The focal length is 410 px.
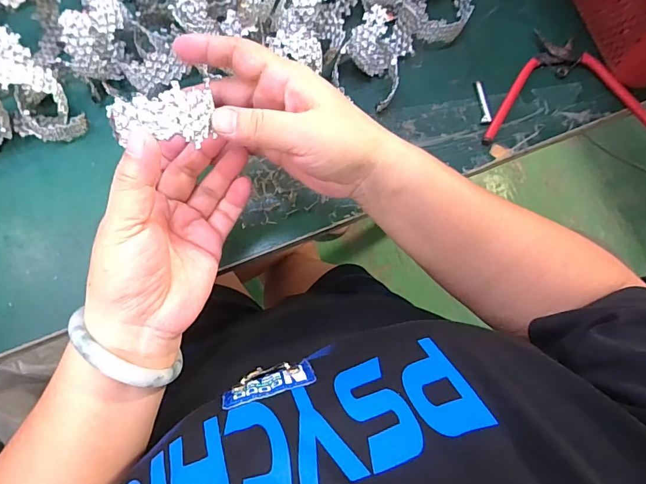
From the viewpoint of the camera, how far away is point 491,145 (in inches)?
14.91

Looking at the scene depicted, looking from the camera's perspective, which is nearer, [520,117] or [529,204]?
[520,117]

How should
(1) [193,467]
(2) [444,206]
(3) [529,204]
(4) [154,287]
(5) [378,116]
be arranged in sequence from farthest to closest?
(3) [529,204] > (5) [378,116] > (2) [444,206] > (4) [154,287] > (1) [193,467]

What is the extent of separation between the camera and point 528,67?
393 millimetres

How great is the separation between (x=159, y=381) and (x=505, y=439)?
174 mm

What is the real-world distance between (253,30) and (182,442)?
29.0cm

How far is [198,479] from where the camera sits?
0.187m

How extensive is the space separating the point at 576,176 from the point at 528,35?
89.5cm

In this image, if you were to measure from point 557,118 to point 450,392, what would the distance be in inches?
12.05

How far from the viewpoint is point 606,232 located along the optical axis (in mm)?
1171

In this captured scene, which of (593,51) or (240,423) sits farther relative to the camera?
(593,51)

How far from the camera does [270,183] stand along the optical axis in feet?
1.152

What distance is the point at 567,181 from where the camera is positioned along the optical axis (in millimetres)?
1159

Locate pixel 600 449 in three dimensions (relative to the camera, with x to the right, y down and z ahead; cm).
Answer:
(10.8, 8.1, 16.7)

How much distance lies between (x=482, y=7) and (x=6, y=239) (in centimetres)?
48.2

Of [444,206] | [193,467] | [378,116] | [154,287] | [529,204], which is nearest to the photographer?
[193,467]

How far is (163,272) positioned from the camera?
0.220m

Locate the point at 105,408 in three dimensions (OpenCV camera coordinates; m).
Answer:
(-0.118, 0.090, 0.219)

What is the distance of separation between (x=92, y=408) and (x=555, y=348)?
27.1 centimetres

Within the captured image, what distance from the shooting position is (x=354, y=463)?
186 mm

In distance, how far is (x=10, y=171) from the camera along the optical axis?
1.107ft

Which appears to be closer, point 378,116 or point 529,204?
point 378,116

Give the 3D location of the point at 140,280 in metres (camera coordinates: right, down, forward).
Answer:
(-0.094, 0.020, 0.210)
